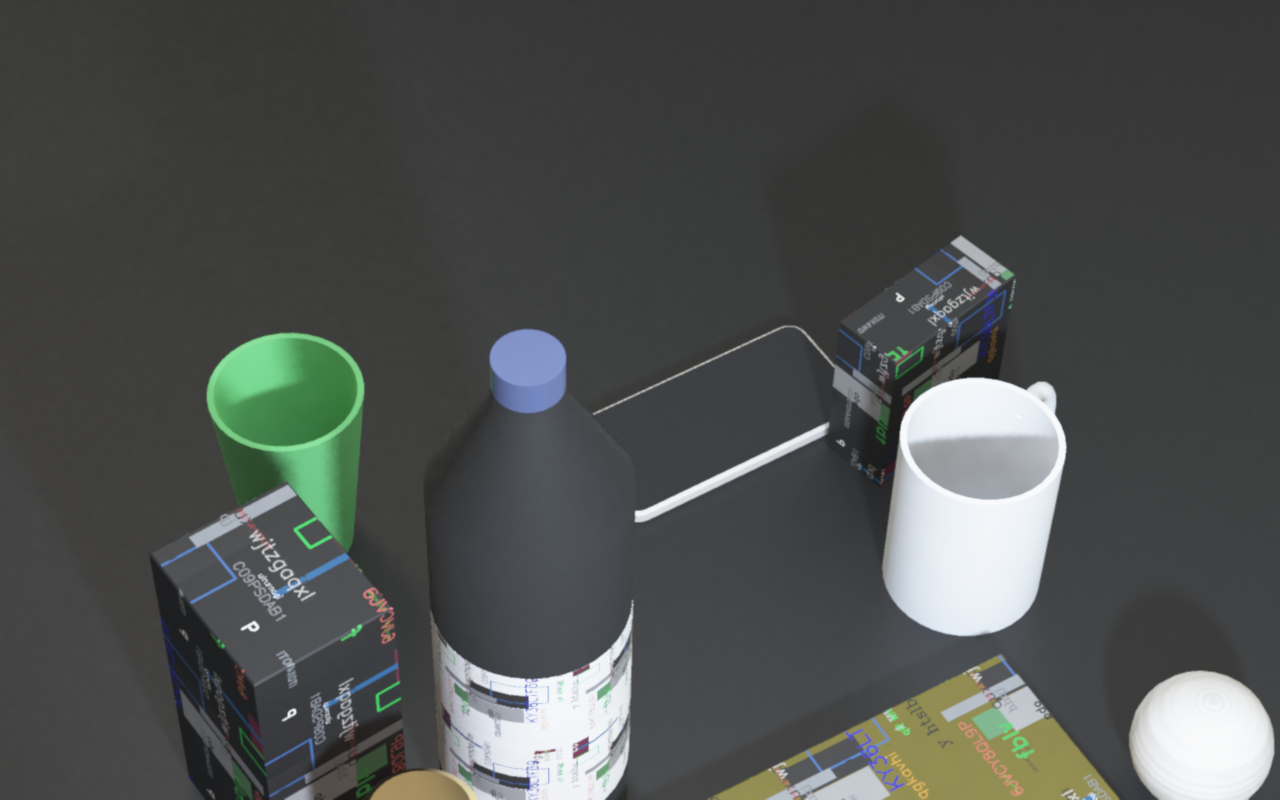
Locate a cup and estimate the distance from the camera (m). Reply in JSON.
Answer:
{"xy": [292, 411], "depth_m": 1.449}

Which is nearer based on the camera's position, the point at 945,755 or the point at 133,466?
the point at 945,755

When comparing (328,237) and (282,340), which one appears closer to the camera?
(282,340)

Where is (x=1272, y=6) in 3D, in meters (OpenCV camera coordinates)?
(0.381, -0.237, 1.754)

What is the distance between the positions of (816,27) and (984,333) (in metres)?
0.320

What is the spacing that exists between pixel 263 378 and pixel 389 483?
4.15 inches

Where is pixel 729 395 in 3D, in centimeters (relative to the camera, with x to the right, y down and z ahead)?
(4.7, -0.2, 153.3)

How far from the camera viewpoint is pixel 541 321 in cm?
157.6

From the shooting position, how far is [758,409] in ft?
5.011

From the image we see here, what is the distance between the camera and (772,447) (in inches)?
59.47

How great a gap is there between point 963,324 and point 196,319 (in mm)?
417

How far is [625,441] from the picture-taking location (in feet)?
4.958

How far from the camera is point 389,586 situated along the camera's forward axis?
4.781 ft

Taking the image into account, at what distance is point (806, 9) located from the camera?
5.724 ft

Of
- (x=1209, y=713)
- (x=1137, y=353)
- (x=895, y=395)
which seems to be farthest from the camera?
(x=1137, y=353)

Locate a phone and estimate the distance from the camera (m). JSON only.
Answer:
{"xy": [723, 418], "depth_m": 1.523}

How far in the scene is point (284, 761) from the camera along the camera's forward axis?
1.256 meters

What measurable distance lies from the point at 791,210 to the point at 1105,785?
41.6cm

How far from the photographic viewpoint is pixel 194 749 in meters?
1.344
